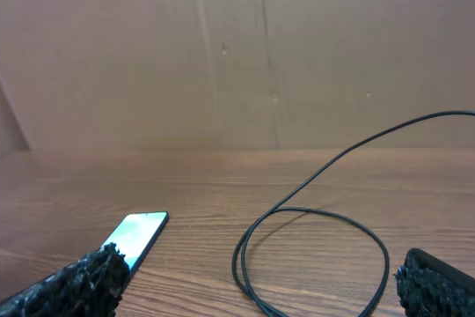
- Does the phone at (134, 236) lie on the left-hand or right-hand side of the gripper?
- left
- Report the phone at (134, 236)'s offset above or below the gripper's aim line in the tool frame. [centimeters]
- 20.9 cm down
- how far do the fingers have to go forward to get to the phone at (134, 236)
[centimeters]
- 25.9 cm
